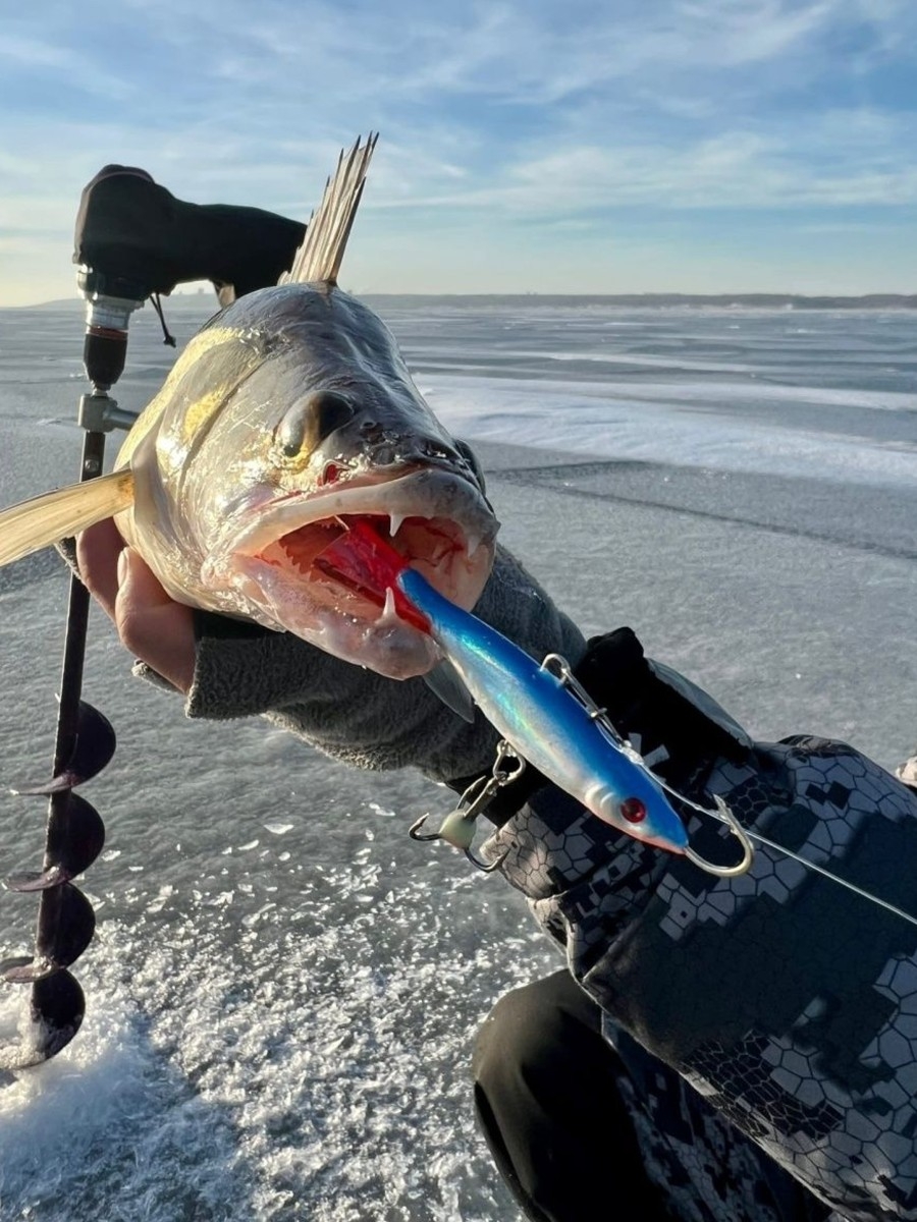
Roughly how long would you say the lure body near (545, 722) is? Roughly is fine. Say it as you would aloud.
Eight centimetres.
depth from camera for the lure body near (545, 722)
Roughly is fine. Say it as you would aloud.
Thirty-three centimetres.
